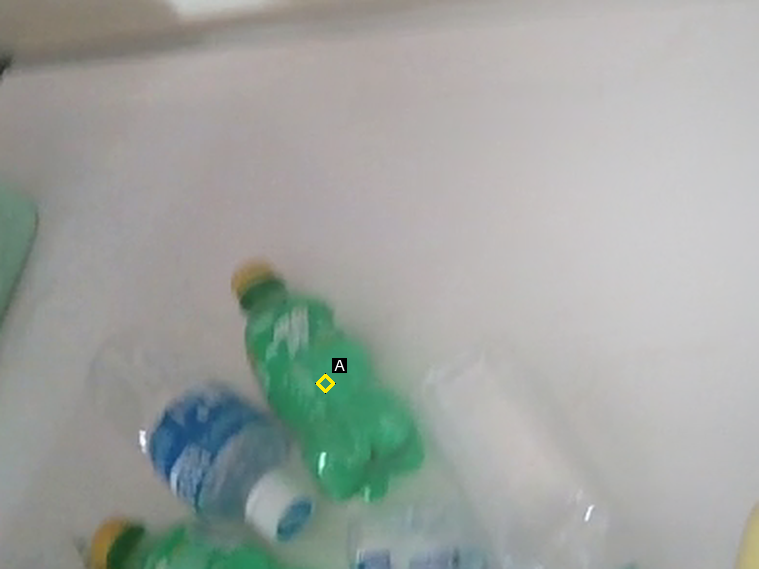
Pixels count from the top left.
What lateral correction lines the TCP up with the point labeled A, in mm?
Left by 17 mm
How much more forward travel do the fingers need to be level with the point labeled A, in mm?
248 mm
